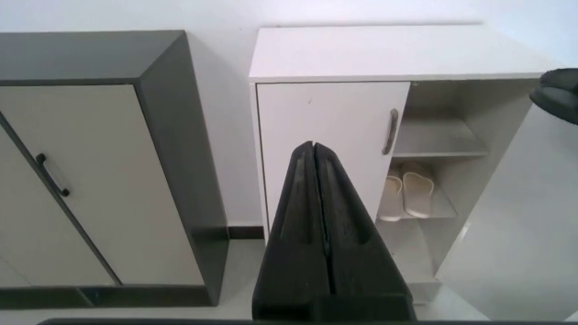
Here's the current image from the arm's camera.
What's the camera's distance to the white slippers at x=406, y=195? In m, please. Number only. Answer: 0.82
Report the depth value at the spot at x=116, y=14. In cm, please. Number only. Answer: 67
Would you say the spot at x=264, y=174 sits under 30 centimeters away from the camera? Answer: no
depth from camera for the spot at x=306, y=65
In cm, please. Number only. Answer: 50
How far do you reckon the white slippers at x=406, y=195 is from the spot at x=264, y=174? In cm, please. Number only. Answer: 43
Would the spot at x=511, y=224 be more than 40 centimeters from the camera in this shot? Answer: yes
